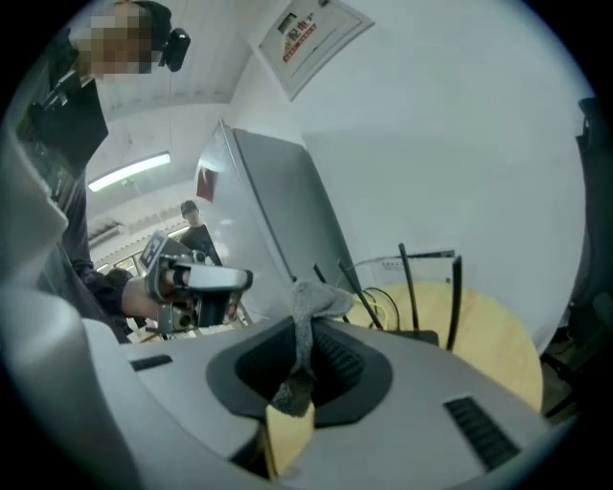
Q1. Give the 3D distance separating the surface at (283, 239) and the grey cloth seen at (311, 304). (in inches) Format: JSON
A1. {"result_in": 18}

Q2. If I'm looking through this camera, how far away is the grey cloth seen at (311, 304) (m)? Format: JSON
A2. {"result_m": 0.10}

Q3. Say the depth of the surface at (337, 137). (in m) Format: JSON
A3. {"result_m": 0.47}

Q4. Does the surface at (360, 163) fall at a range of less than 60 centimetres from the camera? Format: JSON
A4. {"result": true}

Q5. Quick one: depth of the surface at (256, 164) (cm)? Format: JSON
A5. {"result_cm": 51}

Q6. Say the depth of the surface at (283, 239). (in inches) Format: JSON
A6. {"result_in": 21}

